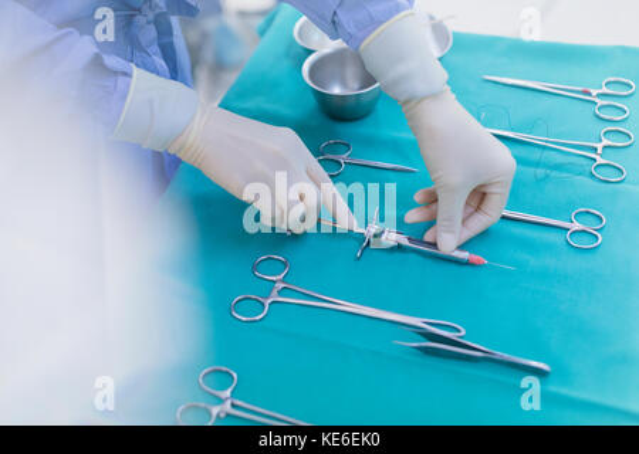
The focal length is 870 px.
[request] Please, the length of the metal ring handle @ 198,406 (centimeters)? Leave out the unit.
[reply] 2.9
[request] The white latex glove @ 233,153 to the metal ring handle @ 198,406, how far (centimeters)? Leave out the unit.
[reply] 18.9
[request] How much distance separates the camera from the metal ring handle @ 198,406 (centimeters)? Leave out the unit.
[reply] 58.9
